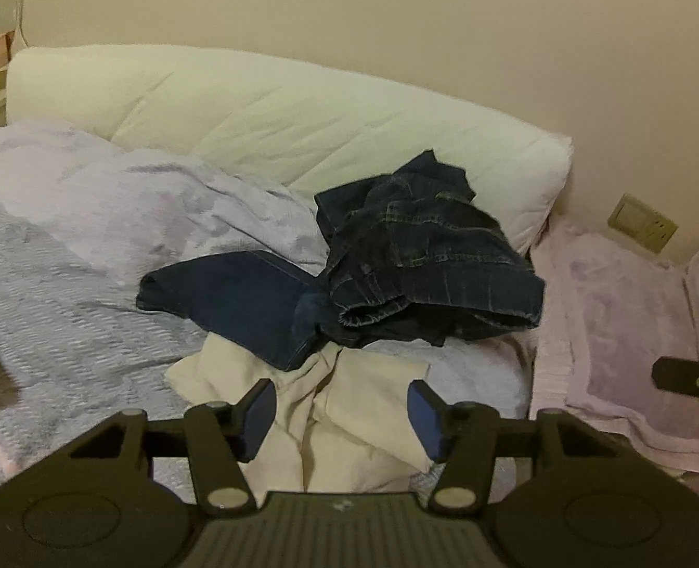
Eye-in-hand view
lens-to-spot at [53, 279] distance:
434 millimetres.
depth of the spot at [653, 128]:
543 millimetres.
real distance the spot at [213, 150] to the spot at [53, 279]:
339 millimetres.
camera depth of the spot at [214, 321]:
456 millimetres.
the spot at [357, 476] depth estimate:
356 millimetres.
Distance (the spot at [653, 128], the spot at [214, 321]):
848 millimetres.
